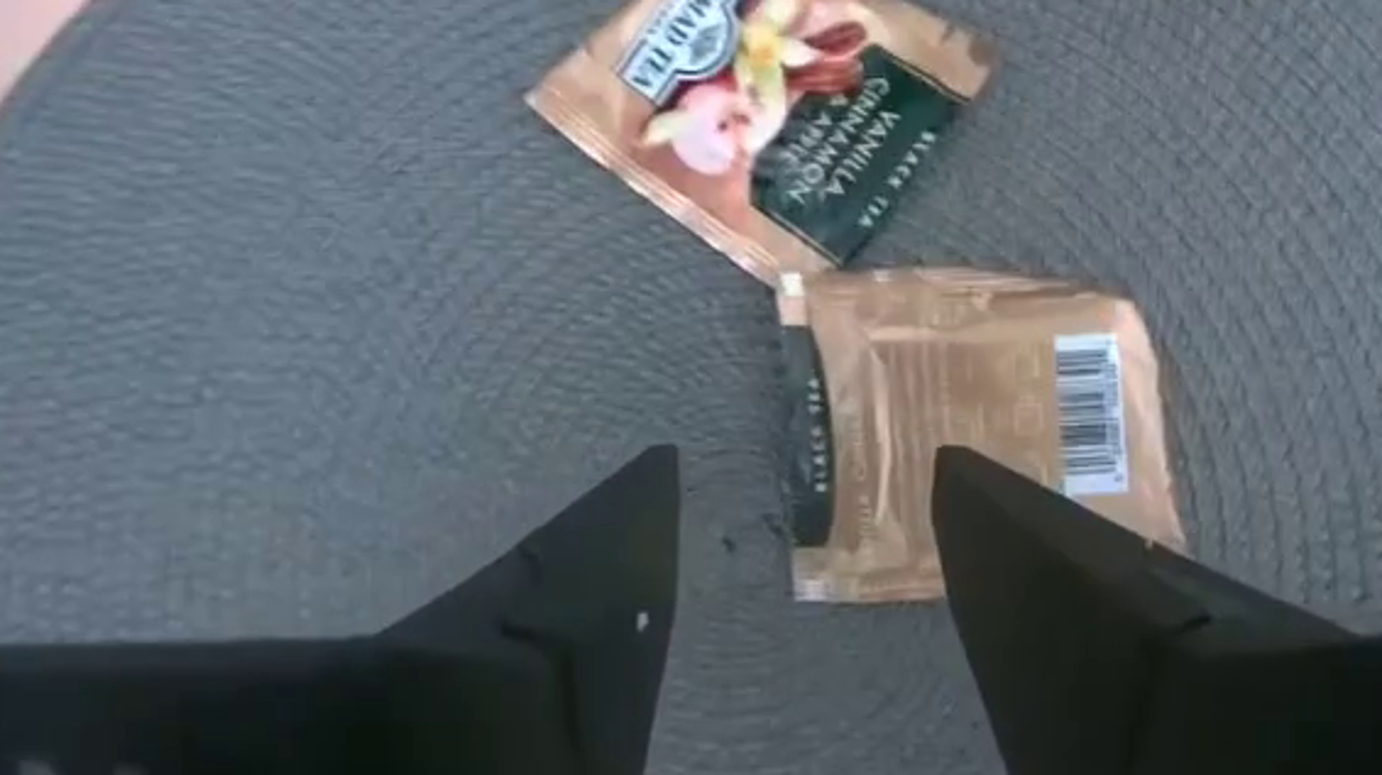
In the real world, how wide is the barcode at pixel (1084, 350)? Tell me briefly.
1.2 cm, roughly.

How much distance separates the camera from the barcode at pixel (1084, 350)? Tell me briefly.
Maybe 15.1 cm.

In the real world, how long is the barcode at pixel (1084, 350)? Tell me briefly.
I'd put the barcode at pixel (1084, 350) at 3.0 cm.

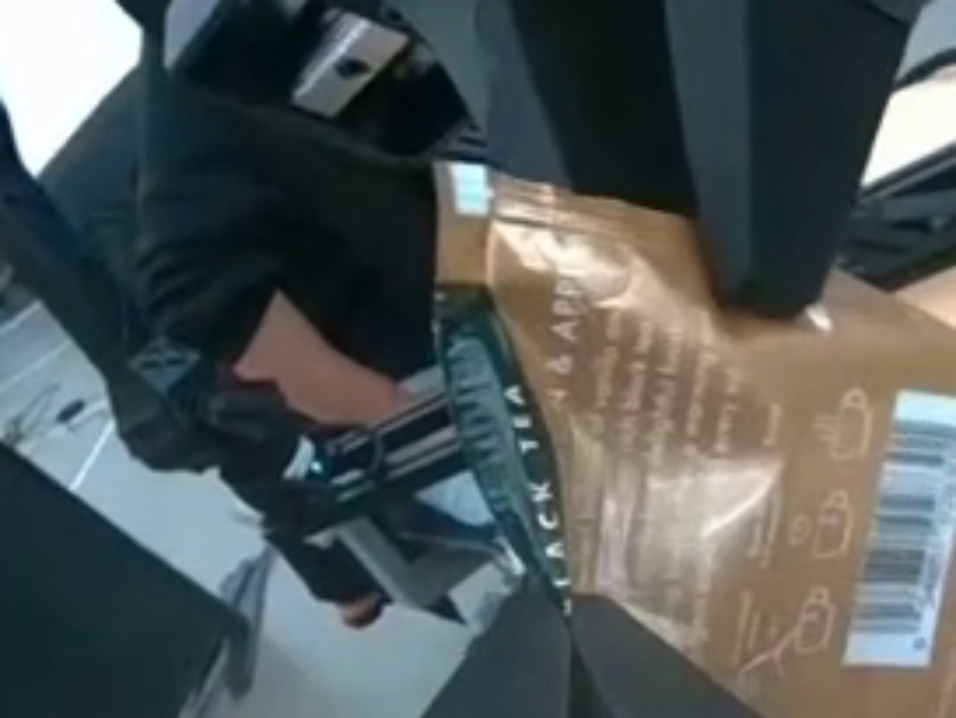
How much distance separates the camera from the barcode at pixel (929, 432)? Tell me briefly.
Maybe 12.8 cm.

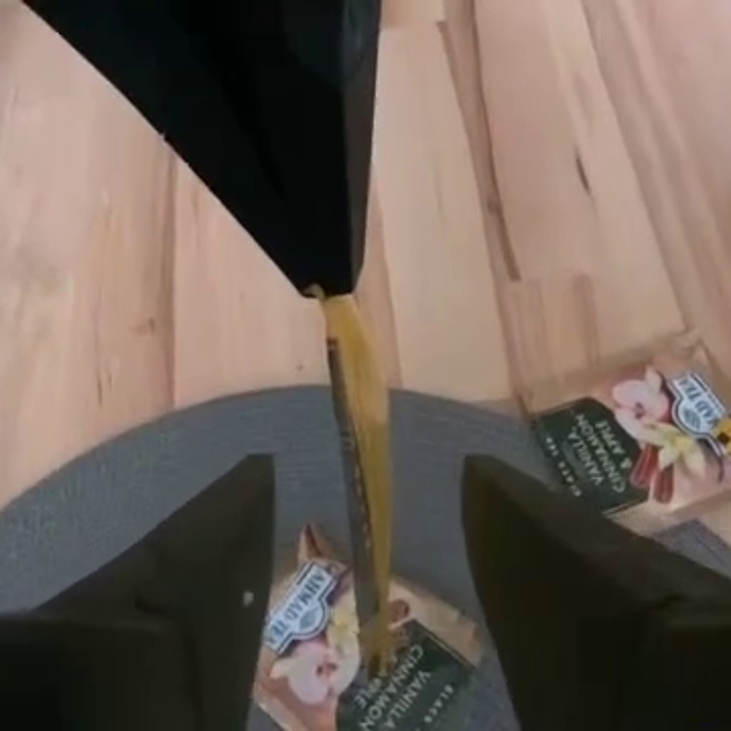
How much distance separates the camera from the tan packet at pixel (624, 417)? Tell me briefly.
Maybe 24.2 cm.

